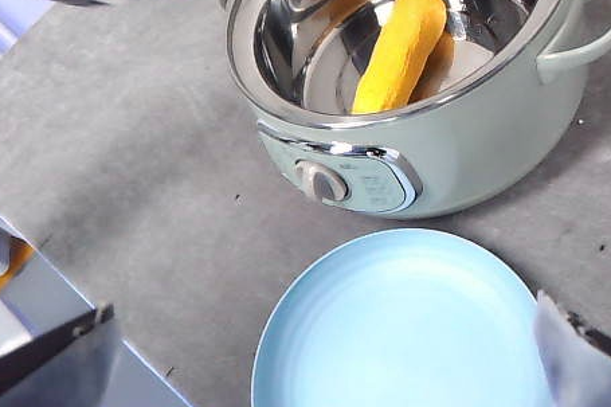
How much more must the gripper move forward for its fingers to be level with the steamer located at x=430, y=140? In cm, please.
about 23 cm
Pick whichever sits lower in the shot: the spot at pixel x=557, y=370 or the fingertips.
the spot at pixel x=557, y=370
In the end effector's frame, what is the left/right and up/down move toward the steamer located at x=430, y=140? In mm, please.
right: 58 mm and down: 22 mm
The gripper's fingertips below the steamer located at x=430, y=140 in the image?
yes
